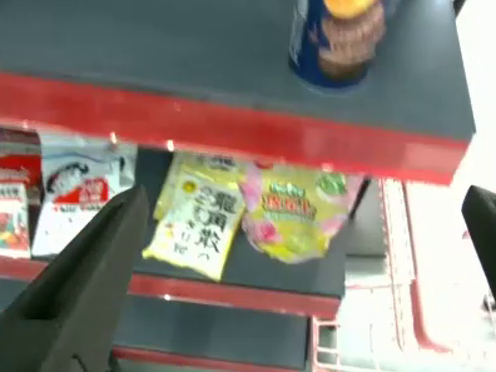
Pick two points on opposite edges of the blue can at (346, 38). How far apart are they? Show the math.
True size ≈ 6.1 cm
Endpoints: (291, 38), (381, 38)
Apparent size = 381 - 291 = 90 px
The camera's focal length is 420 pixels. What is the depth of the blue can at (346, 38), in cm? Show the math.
Depth = focal length * true size / apparent size = 420 * 6.1 / 90 = 28.5 cm
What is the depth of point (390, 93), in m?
0.316
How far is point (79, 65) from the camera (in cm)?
31.1
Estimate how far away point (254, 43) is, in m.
0.338
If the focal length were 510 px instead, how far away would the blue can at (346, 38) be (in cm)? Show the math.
Depth = focal length * true size / apparent size = 510 * 6.1 / 90 = 34.6 cm
